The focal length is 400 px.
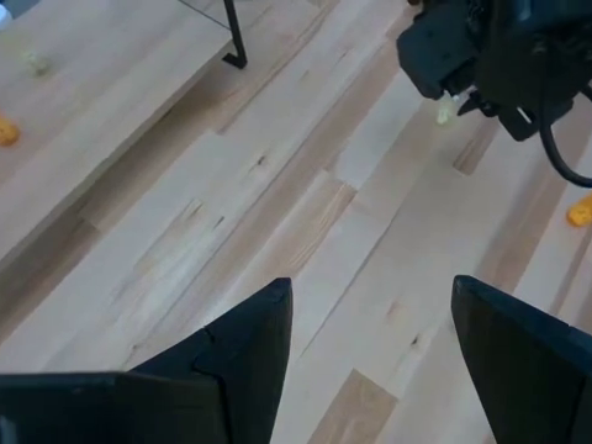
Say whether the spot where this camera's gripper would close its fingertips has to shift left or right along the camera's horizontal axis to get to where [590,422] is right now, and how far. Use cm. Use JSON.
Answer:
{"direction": "right", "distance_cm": 2.1}

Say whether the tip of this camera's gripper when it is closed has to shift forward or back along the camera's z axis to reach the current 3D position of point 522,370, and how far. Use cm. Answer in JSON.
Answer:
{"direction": "back", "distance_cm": 3.9}

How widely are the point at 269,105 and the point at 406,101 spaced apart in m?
0.154

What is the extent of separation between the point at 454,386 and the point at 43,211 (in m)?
0.385

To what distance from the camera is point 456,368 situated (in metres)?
0.336

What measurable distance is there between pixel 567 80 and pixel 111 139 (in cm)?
36.8

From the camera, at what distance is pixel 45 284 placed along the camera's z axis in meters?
0.386

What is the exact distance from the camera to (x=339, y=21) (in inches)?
19.38

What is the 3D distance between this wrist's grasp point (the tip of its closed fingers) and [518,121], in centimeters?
26.1

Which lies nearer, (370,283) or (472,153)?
(370,283)

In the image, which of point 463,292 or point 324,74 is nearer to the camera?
point 463,292

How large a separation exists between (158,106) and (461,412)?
39.3 cm

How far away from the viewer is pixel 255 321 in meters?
0.078

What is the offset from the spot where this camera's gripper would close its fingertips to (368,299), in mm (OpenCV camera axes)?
(46, 51, 256)

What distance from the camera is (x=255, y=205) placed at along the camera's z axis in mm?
406

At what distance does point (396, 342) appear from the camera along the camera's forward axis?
0.348 metres

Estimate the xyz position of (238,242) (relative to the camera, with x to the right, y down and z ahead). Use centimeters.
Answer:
(-5.4, 2.0, 39.2)

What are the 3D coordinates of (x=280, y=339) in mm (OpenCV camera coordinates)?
(-3, 26, 90)

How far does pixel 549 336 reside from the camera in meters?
0.066

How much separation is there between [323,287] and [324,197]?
0.303 feet

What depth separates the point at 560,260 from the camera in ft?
1.199

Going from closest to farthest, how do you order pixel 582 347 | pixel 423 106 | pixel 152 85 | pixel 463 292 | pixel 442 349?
1. pixel 582 347
2. pixel 463 292
3. pixel 442 349
4. pixel 152 85
5. pixel 423 106

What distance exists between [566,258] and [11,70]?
57.8 centimetres

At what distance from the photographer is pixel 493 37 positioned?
210 millimetres

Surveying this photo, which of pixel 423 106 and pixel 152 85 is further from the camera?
pixel 423 106

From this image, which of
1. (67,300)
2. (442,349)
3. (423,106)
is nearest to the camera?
(442,349)

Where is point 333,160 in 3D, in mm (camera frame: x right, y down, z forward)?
(40, -64, 420)
